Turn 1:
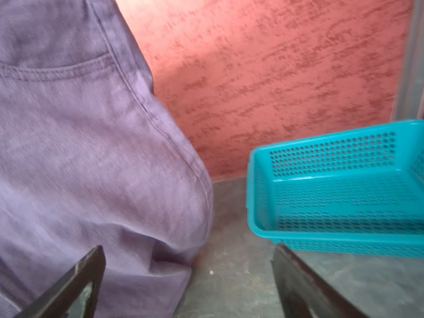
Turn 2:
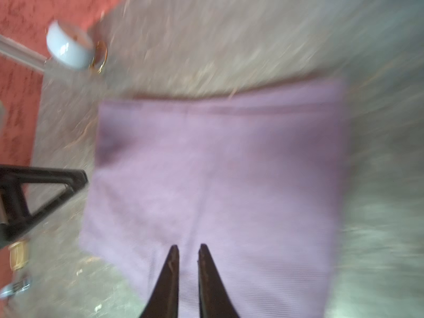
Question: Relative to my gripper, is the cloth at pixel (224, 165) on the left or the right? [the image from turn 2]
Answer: Right.

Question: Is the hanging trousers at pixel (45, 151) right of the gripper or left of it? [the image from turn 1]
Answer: Left.

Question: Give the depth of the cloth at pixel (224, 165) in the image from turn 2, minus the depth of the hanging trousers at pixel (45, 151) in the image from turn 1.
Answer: 5.3 centimetres.

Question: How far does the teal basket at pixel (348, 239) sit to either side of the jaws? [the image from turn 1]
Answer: Right 24.5 centimetres.

